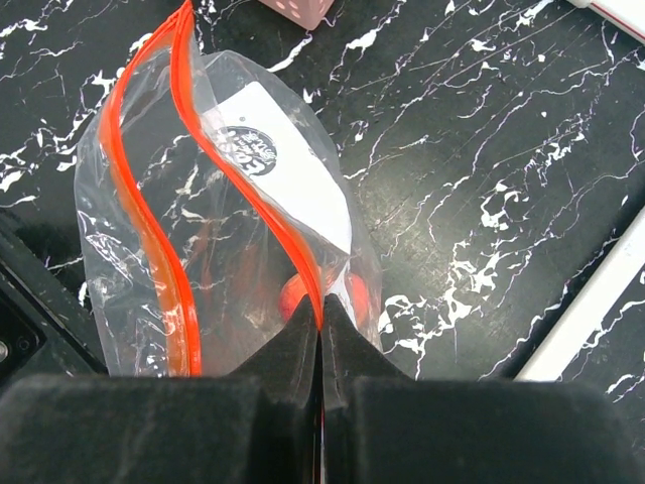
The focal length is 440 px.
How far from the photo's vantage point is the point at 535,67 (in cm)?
37.9

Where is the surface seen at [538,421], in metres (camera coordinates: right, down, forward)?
(0.016, 0.013, 0.032)

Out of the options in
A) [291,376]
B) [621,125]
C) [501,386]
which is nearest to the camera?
[501,386]

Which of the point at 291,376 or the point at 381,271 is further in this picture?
the point at 381,271

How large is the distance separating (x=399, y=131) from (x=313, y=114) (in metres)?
0.076

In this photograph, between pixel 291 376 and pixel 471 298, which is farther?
pixel 471 298

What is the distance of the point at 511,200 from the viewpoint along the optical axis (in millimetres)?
380

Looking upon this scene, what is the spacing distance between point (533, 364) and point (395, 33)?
1.009 ft

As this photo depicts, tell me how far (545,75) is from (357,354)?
1.252ft

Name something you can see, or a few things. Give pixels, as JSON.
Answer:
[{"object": "tomato", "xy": [292, 298]}, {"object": "red-orange zipper", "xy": [235, 182]}]

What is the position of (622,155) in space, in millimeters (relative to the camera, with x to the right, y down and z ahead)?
(262, -75, 377)

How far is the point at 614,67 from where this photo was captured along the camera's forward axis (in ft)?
1.236

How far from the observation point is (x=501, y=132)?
38.0cm

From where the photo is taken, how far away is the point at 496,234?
1.248 feet

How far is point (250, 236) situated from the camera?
38.0cm

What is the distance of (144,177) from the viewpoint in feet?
1.277

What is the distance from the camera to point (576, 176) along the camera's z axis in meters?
0.378

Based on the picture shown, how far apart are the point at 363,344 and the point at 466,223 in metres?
0.308
